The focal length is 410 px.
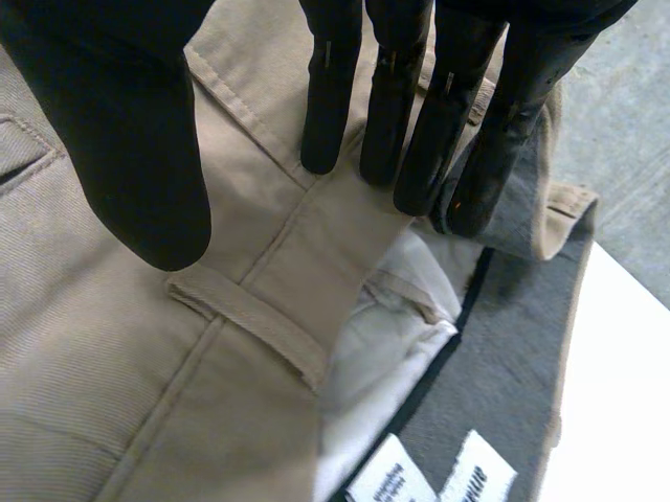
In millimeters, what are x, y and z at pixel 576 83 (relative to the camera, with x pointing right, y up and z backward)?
(324, 218, -541)

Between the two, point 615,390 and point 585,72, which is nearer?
point 615,390

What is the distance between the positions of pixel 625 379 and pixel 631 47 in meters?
0.405

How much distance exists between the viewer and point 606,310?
38.8cm

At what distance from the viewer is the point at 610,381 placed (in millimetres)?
327

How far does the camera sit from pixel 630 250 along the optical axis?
1.609ft

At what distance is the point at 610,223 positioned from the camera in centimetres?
50.6

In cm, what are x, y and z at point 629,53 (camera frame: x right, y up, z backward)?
(36.3, 23.6, -49.7)

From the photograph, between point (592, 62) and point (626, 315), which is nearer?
point (626, 315)

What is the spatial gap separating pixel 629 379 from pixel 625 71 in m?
0.380

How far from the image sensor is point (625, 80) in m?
0.499

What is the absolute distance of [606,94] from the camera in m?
0.514

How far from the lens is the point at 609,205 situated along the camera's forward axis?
0.508 metres

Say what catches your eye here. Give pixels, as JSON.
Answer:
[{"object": "waistband", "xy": [314, 229]}]

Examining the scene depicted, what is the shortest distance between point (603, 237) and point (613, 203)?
0.044m

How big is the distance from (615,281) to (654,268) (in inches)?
3.13

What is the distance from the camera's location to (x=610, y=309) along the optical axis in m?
0.393
